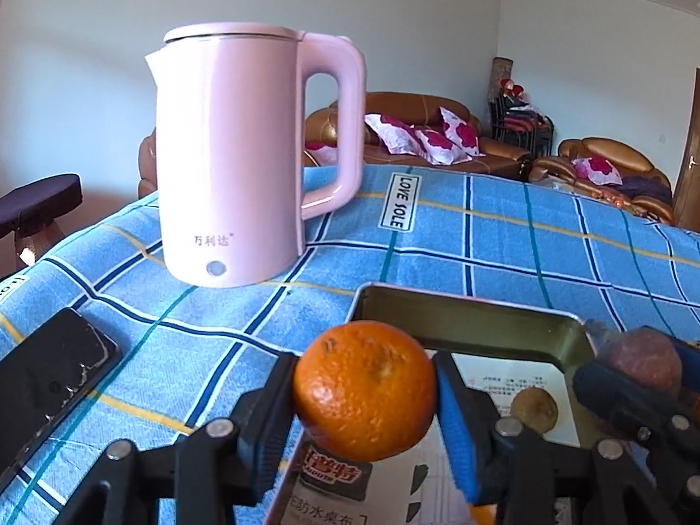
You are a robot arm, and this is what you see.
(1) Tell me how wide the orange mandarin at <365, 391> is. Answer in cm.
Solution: 4.3 cm
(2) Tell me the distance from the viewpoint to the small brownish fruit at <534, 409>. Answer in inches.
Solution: 6.6 in
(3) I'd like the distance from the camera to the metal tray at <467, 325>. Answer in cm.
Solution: 22.3 cm
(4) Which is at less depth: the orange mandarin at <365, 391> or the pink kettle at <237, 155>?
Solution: the orange mandarin
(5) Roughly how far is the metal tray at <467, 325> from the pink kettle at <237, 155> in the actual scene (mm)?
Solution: 207 mm
